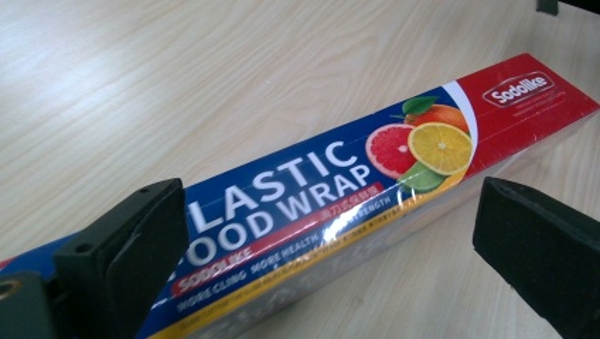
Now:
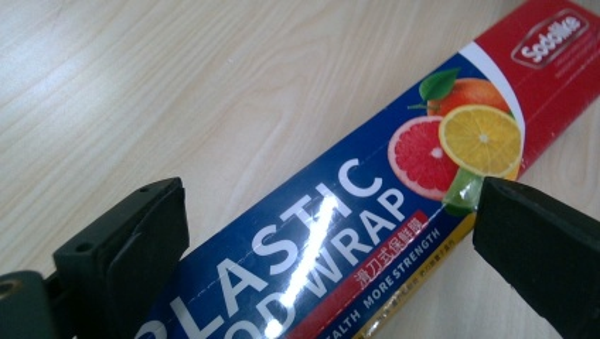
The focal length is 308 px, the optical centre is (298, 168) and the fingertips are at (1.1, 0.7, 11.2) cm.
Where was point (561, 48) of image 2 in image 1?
[524, 97]
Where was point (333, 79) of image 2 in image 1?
[351, 106]
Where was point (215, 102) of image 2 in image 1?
[252, 113]
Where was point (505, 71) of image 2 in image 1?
[474, 105]
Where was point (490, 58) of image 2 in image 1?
[465, 94]
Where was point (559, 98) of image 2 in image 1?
[511, 130]
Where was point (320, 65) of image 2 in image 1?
[341, 94]
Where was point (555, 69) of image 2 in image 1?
[515, 110]
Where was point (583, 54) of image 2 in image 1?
[541, 104]
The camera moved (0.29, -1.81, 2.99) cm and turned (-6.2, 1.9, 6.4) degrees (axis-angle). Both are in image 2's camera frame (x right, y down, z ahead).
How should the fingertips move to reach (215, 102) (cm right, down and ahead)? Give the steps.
In image 1: (252, 113)
Lens distortion: small
Corrected for the turn = (252, 113) rotated by (6.2, -1.9, -6.4) degrees = (232, 84)
Shift in y = 84 - 102 = -18 px
Pixels from centre = 84 - 168 = -84 px
Depth = (focal length · move down - pixels from centre · move ahead) / shift = (308 · (-1.81) - (-84) · 2.99) / (-18) = (-557.48 - (-251.16)) / (-18) = -306.32 / (-18) = 17.0 cm
Right of the camera = (x - centre x) · depth / focal length = (215 - 298) · 17.0 / 308 = -4.6 cm
Down from the camera = (y - centre y) · depth / focal length = (102 - 168) · 17.0 / 308 = -3.6 cm
Offset = (right, down, depth) - fingertips = (-4.6, -3.6, 17.0) - (1.1, 0.7, 11.2) = (-5.7, -4.3, 5.8) cm
Would closing now pinch that exact spot? no
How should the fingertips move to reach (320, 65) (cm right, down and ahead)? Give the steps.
In image 1: (341, 94)
Lens distortion: small
Corrected for the turn = (341, 94) rotated by (6.2, -1.9, -6.4) degrees = (321, 54)
Shift in y = 54 - 65 = -11 px
Pixels from centre = 54 - 168 = -114 px
Depth = (focal length · move down - pixels from centre · move ahead) / shift = (308 · (-1.81) - (-114) · 2.99) / (-11) = (-557.48 - (-340.86)) / (-11) = -216.62 / (-11) = 19.7 cm
Right of the camera = (x - centre x) · depth / focal length = (320 - 298) · 19.7 / 308 = 1.4 cm
Down from the camera = (y - centre y) · depth / focal length = (65 - 168) · 19.7 / 308 = -6.6 cm
Offset = (right, down, depth) - fingertips = (1.4, -6.6, 19.7) - (1.1, 0.7, 11.2) = (0.3, -7.3, 8.5) cm
Would closing now pinch that exact spot? no
